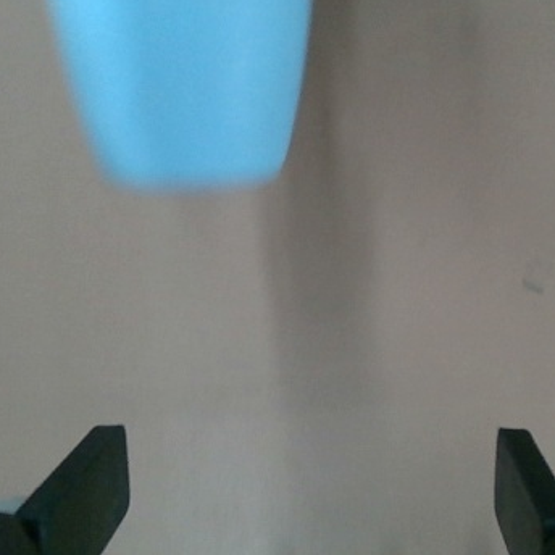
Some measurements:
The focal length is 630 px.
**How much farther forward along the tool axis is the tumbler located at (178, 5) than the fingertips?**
The tumbler located at (178, 5): 52mm.

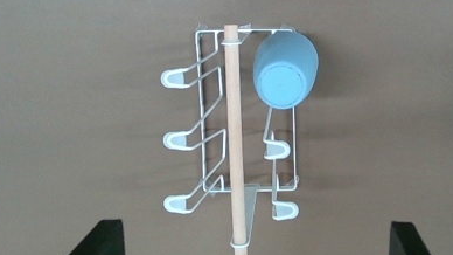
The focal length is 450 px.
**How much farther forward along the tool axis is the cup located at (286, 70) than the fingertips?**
The cup located at (286, 70): 305mm.

